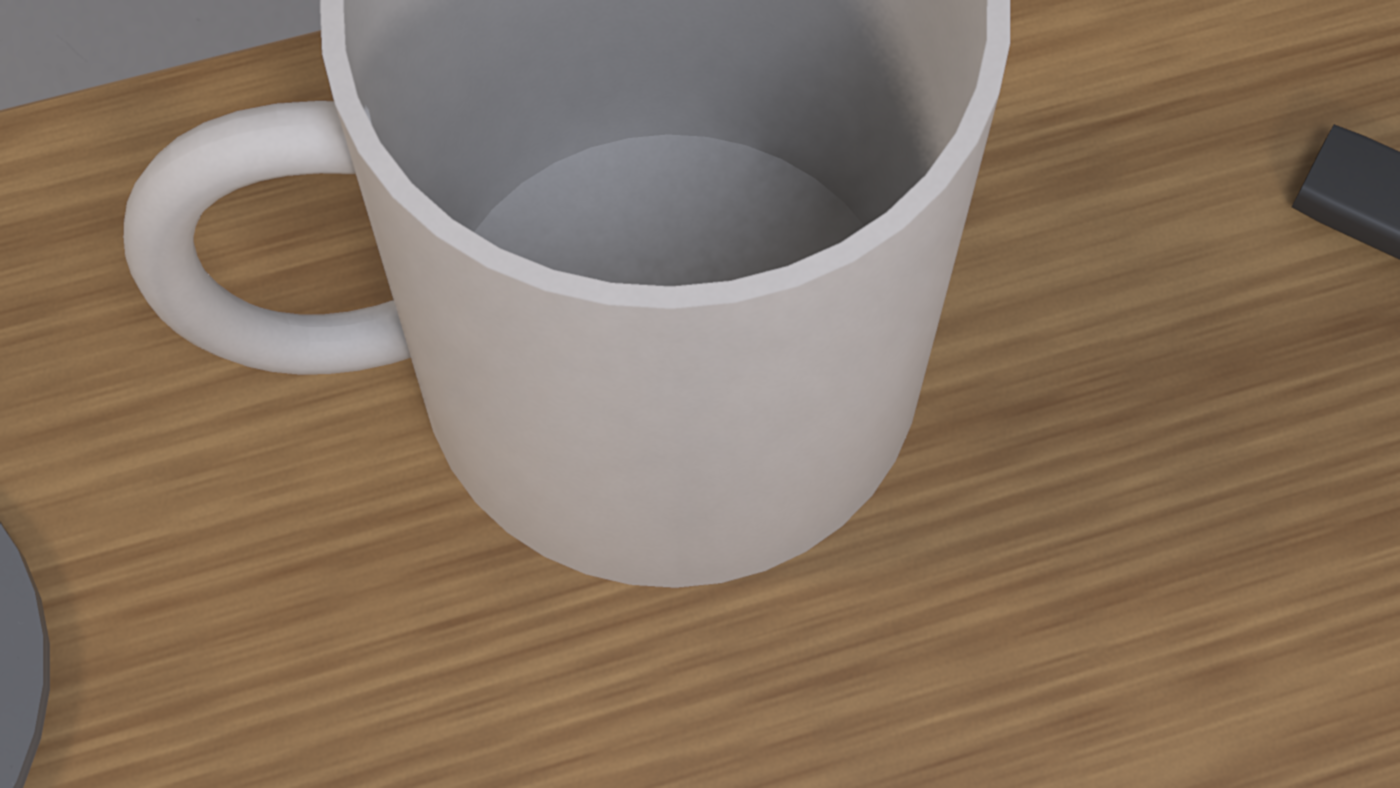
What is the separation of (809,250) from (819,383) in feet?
0.300

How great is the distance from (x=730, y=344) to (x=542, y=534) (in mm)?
91

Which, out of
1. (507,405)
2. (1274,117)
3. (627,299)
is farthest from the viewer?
(1274,117)

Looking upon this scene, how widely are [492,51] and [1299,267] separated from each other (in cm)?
15.4

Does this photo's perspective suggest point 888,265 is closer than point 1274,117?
Yes

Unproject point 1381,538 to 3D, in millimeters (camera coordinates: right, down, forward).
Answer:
(119, 25, 355)

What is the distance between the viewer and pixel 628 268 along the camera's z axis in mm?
370

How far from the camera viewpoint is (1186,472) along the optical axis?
1.180 feet

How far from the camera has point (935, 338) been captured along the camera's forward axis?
0.370m

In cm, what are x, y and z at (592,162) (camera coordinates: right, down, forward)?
(-2.0, -4.3, 37.9)

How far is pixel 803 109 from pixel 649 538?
3.32 inches

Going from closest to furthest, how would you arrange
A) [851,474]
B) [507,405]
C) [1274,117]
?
[507,405] → [851,474] → [1274,117]

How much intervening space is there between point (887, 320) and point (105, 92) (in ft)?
0.602

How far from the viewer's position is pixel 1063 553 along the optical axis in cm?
35.3

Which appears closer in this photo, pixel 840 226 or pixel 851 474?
pixel 851 474

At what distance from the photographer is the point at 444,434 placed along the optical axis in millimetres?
340

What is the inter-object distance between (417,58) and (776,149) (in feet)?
0.287

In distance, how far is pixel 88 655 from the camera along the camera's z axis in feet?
1.132

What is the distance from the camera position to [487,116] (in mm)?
348

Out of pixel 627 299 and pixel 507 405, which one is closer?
pixel 627 299

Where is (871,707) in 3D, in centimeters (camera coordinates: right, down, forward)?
(2.9, 5.3, 34.2)

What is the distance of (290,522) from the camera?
0.355 metres

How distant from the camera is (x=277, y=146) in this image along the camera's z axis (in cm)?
27.5
